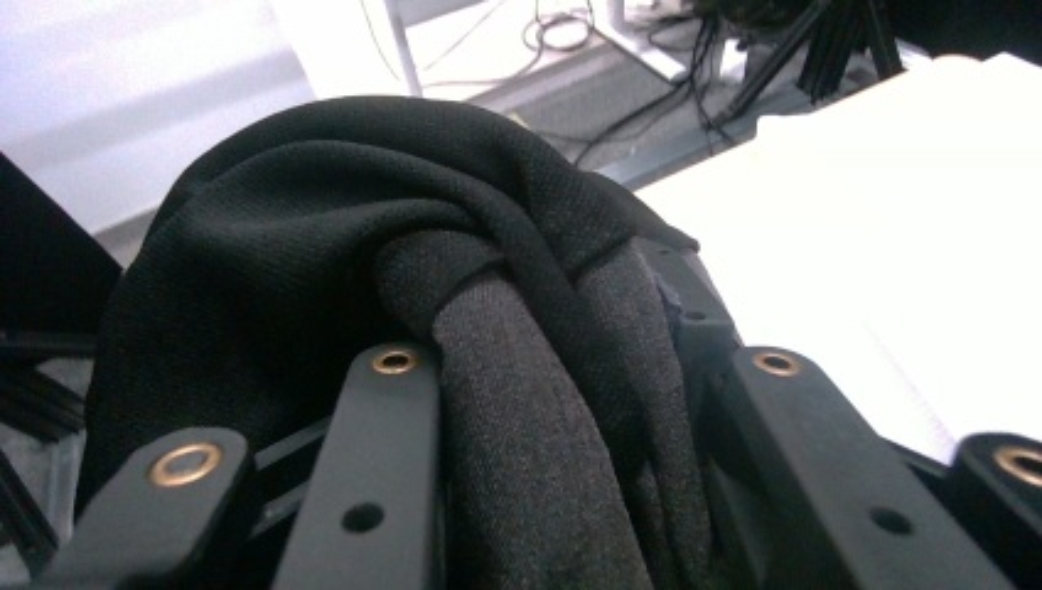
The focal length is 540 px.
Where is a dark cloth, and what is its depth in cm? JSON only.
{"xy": [382, 220], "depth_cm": 8.4}
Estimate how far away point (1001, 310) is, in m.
0.35
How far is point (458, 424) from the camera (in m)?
0.07
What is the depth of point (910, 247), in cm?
39.4
